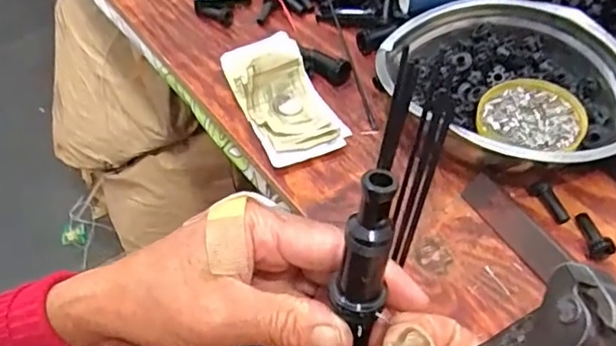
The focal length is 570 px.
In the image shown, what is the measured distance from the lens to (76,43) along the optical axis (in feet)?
3.426

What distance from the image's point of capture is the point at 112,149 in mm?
1037

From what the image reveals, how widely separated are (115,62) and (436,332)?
0.901 meters

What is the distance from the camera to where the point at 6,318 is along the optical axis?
0.892 feet

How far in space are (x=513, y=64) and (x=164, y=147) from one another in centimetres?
64.8

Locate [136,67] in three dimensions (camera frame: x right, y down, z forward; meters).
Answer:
(-0.289, -0.178, 0.953)

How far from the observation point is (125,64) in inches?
38.40

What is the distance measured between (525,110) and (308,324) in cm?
34.7

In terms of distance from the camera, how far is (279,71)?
55.6 cm

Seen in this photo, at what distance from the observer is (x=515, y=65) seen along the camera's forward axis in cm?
54.5

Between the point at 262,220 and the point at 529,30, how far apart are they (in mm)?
416

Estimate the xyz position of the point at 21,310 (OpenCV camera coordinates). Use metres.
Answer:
(-0.139, 0.067, 0.270)

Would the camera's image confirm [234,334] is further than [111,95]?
No

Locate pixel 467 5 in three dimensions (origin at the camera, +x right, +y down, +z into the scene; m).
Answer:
(0.153, -0.161, 0.558)

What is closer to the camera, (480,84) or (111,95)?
(480,84)

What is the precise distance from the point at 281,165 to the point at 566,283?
338 millimetres

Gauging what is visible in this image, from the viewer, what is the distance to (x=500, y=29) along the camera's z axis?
565mm

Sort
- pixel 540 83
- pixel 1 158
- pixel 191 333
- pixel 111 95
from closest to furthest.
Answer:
1. pixel 191 333
2. pixel 540 83
3. pixel 111 95
4. pixel 1 158

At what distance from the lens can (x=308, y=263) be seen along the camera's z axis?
0.252 meters

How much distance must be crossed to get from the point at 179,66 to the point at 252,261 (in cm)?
40.5

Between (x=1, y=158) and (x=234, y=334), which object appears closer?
(x=234, y=334)

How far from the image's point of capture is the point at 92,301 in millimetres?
256

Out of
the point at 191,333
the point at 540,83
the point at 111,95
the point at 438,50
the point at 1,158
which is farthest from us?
the point at 1,158
